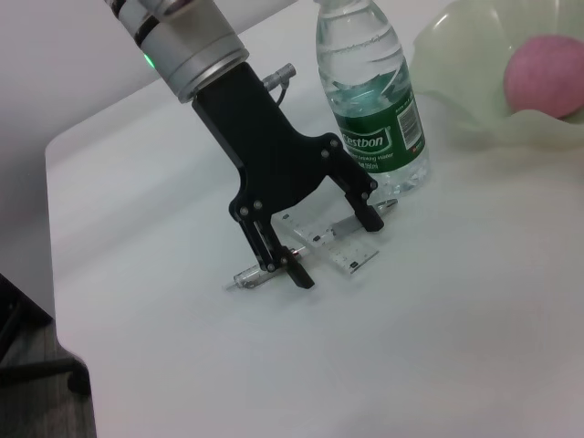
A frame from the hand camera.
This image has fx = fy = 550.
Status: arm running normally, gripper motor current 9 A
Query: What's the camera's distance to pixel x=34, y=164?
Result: 763 mm
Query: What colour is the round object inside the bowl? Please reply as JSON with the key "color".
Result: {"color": "pink"}
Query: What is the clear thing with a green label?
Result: A plastic water bottle
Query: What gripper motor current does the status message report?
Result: The status message reports a gripper motor current of 9 A.
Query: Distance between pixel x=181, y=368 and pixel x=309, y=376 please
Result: 98 mm
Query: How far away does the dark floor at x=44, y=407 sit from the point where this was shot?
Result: 1369 mm
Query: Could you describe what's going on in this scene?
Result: A robot arm with a black two-fingered gripper reaches down over a white table, with its fingers around a clear ruler and a pen. A water bottle stands just behind it, and a pale green bowl holding a pink round object sits in the upper right corner.
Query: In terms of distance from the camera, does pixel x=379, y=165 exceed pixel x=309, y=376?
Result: yes
